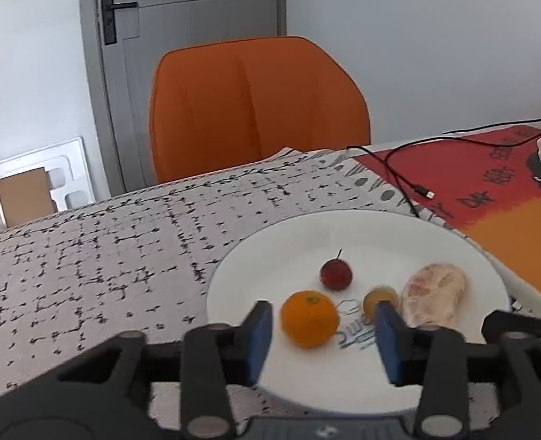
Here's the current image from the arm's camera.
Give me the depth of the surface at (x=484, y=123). Somewhere near 0.840 metres.
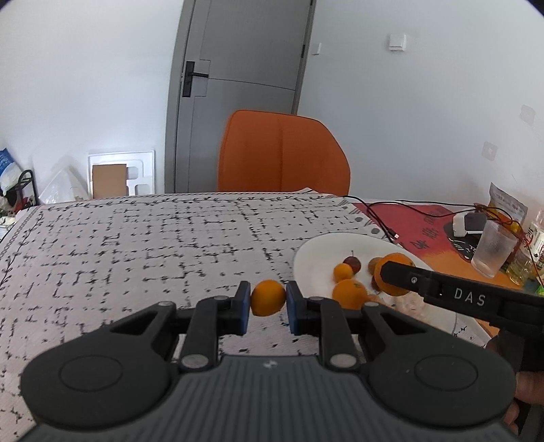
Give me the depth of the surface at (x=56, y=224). Somewhere near 0.299 metres.
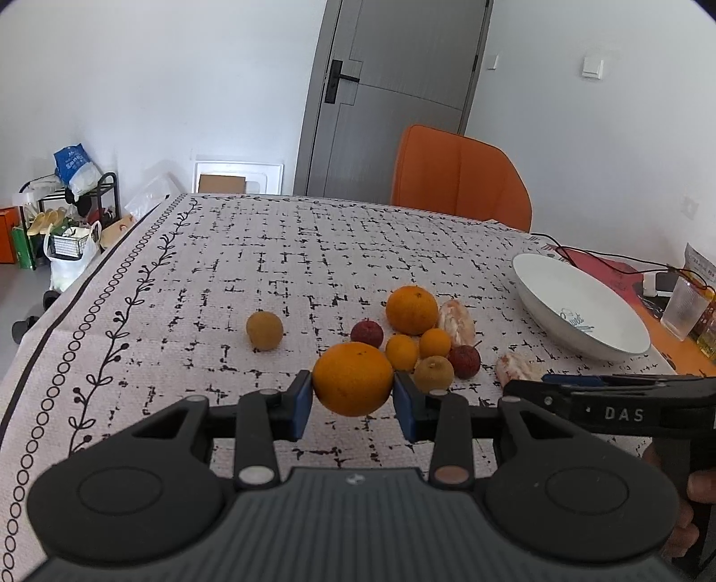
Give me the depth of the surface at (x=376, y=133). Somewhere near 1.572 metres.
